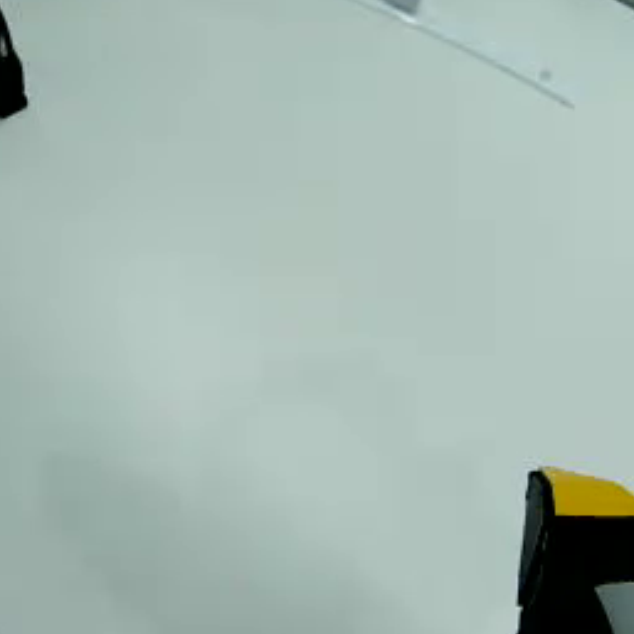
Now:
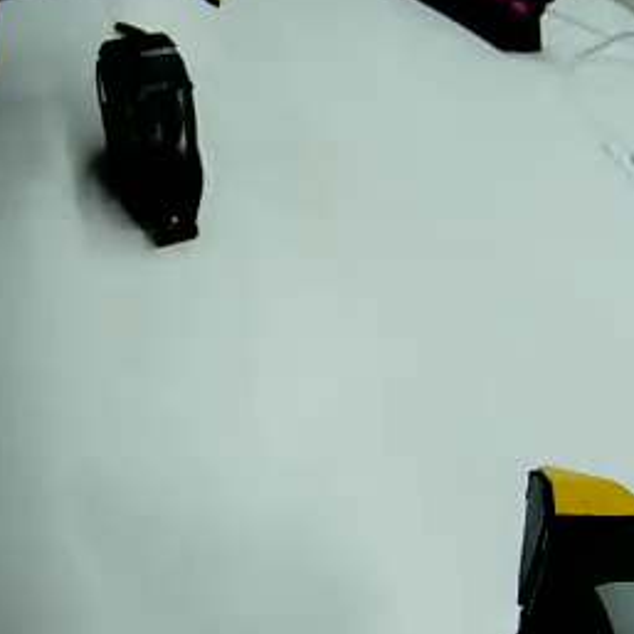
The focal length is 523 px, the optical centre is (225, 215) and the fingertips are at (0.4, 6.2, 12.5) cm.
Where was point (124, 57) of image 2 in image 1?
out of view
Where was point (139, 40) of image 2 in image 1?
out of view
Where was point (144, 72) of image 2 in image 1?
out of view
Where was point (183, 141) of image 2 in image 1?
[3, 47]
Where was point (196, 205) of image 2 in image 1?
[22, 87]
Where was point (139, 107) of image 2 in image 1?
out of view
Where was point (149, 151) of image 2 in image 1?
out of view
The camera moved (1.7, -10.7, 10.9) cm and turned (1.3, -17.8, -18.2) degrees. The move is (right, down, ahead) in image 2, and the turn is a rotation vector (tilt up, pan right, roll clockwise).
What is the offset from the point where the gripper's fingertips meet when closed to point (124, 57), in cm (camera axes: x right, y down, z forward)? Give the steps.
Match in image 1: out of view, so can't triangulate
Depth ≈ 27.1 cm
Right of the camera ≈ -5.5 cm
Down from the camera ≈ -8.5 cm
From the fingertips = (right, down, depth) − fingertips = (-5.5, -8.5, 27.1) − (0.4, 6.2, 12.5) = (-5.9, -14.7, 14.6) cm
Between the fingers? no
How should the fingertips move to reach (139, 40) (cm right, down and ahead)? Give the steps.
Match in image 1: out of view, so can't triangulate
Depth ≈ 28.0 cm
Right of the camera ≈ -4.9 cm
Down from the camera ≈ -9.8 cm
From the fingertips = (right, down, depth) − fingertips = (-4.9, -9.8, 28.0) − (0.4, 6.2, 12.5) = (-5.3, -16.0, 15.5) cm
Between the fingers? no
